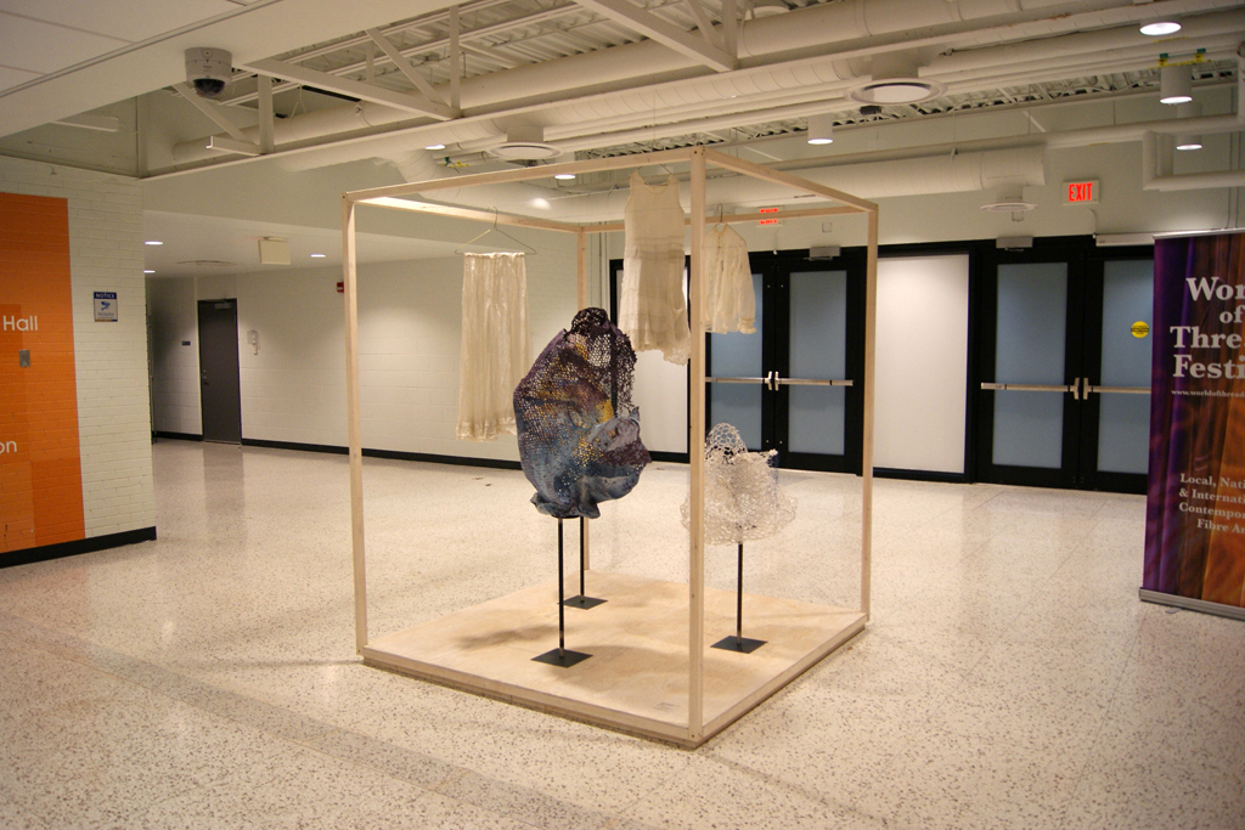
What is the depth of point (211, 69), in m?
3.23
